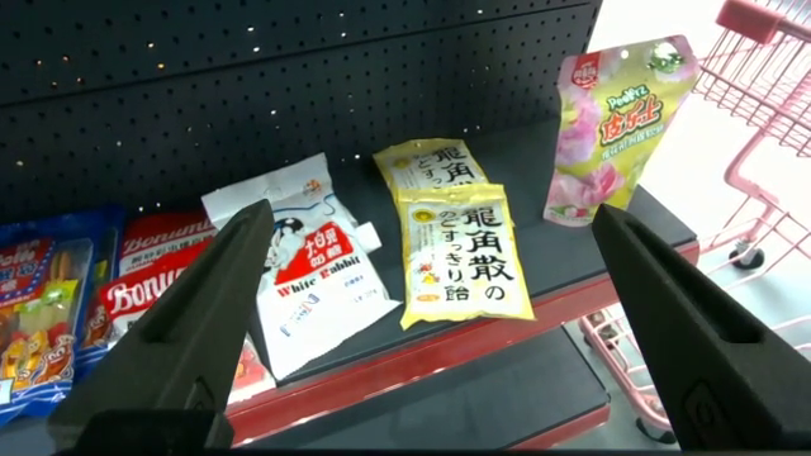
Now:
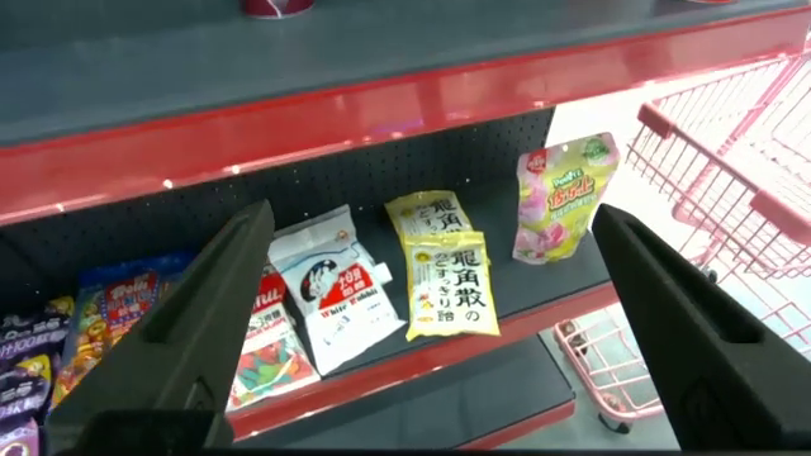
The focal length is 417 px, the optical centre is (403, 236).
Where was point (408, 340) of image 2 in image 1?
[404, 327]
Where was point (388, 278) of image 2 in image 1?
[375, 243]
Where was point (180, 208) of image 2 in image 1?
[86, 151]
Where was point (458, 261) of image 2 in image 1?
[471, 221]
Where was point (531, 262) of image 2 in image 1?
[569, 224]
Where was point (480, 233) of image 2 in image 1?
[500, 186]
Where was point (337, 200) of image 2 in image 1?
[309, 147]
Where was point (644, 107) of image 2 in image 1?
[730, 3]
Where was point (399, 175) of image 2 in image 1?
[391, 113]
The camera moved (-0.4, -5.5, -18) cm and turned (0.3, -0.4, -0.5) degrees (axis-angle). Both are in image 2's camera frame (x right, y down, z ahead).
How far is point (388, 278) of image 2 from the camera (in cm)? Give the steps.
In image 1: (375, 243)
Lens distortion: small
With the camera's turn undone = (375, 243) rotated by (-0.3, 0.4, 0.5) degrees = (378, 245)
Shift in y = 245 - 278 = -33 px
Pixels from centre = 245 - 236 = 9 px
Depth = (focal length * move down - pixels from centre * move ahead) / shift = (417 * (-5.5) - 9 * (-18)) / (-33) = (-2293.5 - (-162)) / (-33) = -2131.5 / (-33) = 64.6 cm
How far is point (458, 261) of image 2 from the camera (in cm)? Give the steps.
In image 1: (471, 221)
Lens distortion: small
With the camera's turn undone = (471, 221) rotated by (-0.3, 0.4, 0.5) degrees = (474, 224)
Shift in y = 224 - 261 = -37 px
Pixels from centre = 224 - 236 = -12 px
Depth = (focal length * move down - pixels from centre * move ahead) / shift = (417 * (-5.5) - (-12) * (-18)) / (-37) = (-2293.5 - 216) / (-37) = -2509.5 / (-37) = 67.8 cm
